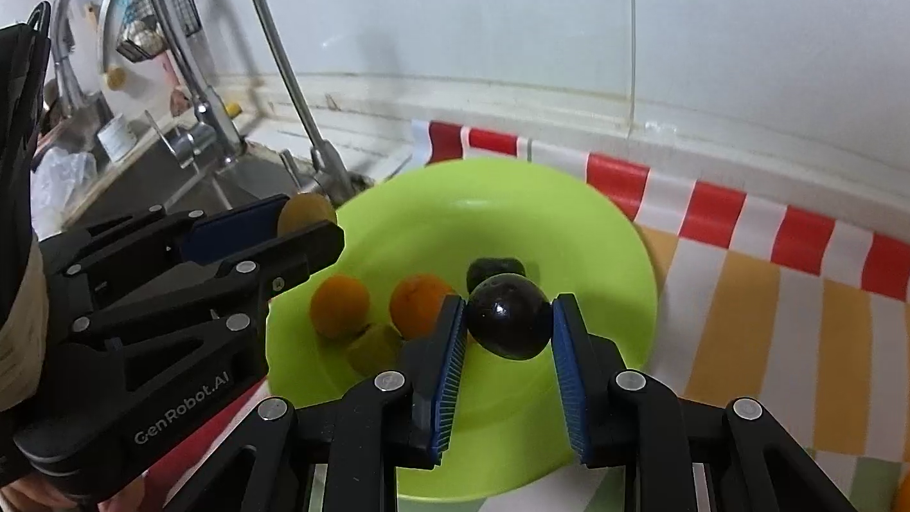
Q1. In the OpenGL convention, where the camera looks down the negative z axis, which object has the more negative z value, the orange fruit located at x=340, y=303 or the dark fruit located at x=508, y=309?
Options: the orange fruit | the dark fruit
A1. the orange fruit

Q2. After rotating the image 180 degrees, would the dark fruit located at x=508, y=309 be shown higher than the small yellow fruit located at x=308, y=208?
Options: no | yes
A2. yes

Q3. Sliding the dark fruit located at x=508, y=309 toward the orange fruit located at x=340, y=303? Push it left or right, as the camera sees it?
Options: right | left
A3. left

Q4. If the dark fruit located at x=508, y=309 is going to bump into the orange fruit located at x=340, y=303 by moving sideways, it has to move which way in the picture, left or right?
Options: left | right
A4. left

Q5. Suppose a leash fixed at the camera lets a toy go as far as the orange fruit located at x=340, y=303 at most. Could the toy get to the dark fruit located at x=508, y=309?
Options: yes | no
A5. yes

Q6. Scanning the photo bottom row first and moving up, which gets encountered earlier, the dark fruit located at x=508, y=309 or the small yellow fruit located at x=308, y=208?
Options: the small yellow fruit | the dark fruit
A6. the dark fruit

